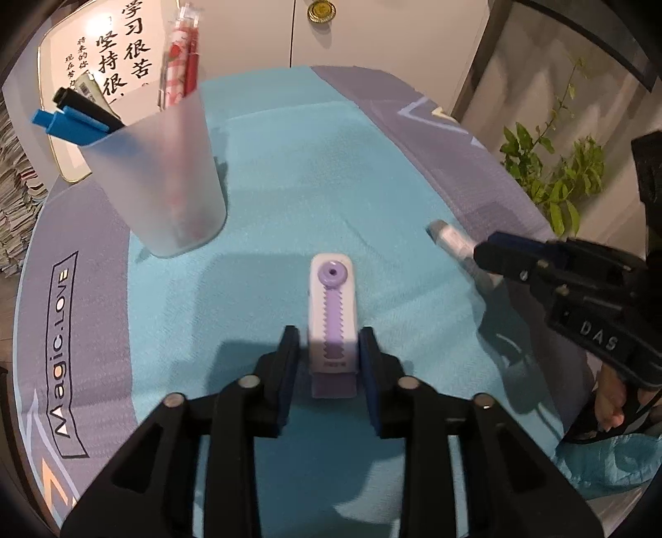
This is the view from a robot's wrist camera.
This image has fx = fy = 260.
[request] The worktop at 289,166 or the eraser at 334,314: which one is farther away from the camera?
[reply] The worktop
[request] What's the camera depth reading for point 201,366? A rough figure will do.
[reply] 4 inches
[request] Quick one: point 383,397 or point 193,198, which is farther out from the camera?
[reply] Point 193,198
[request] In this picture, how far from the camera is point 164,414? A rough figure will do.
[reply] 2 inches
